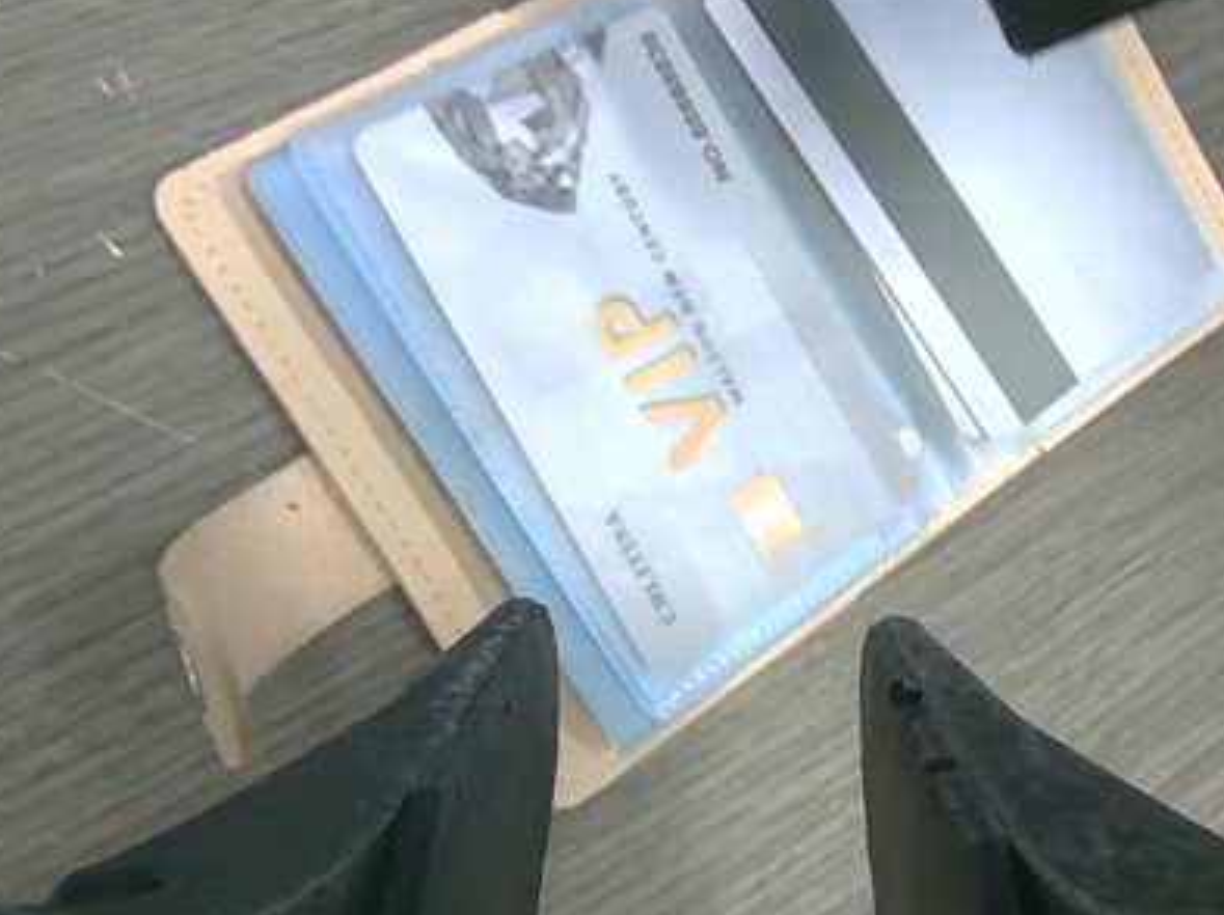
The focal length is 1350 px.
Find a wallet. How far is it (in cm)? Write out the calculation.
Location: (683, 281)
Edge pixels: (493, 15), (803, 633)
Apparent span = √((803 − 493)² + (633 − 15)²) = 691 px
Physical span ≈ 10.2 cm
Depth = focal length × physical span / apparent span = 1350 × 10.2 / 691 = 19.9 cm
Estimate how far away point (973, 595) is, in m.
0.223
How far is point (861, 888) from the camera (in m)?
0.210
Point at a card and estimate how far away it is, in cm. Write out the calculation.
Location: (593, 225)
Edge pixels: (489, 78), (780, 600)
Apparent span = √((780 − 489)² + (600 − 78)²) = 598 px
Physical span ≈ 8.7 cm
Depth = focal length × physical span / apparent span = 1350 × 8.7 / 598 = 19.6 cm
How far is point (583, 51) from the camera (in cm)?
20.0
